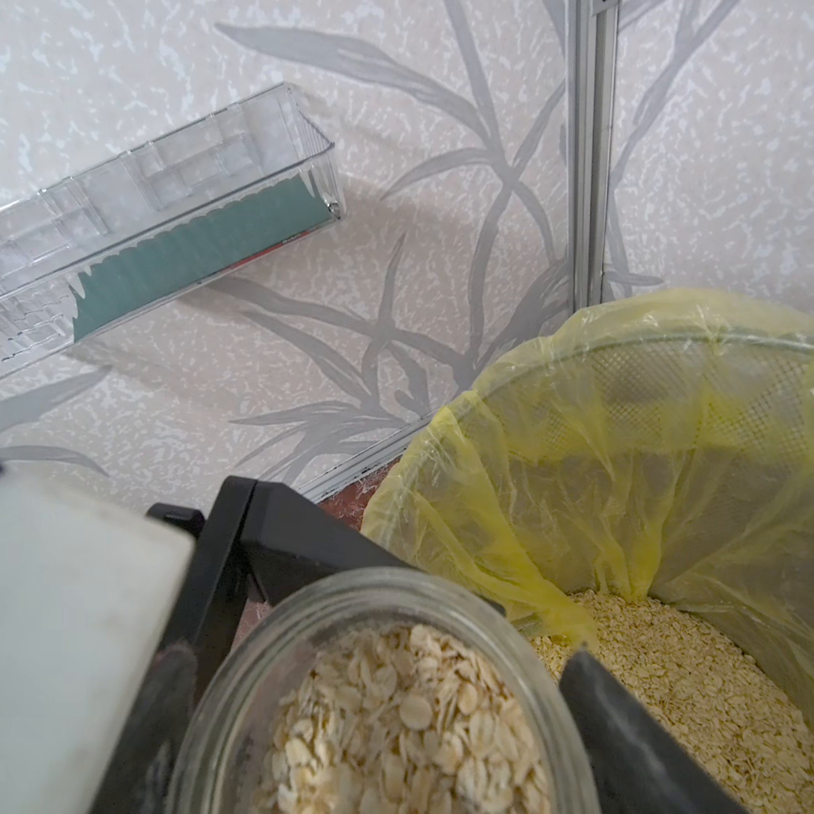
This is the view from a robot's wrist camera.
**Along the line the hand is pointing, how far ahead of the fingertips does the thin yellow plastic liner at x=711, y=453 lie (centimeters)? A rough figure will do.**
about 17 cm

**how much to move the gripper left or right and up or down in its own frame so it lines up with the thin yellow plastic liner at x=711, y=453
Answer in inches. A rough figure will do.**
8 in right, 2 in down

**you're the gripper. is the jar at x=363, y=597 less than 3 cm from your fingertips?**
yes

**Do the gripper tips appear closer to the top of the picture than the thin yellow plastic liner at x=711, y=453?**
no

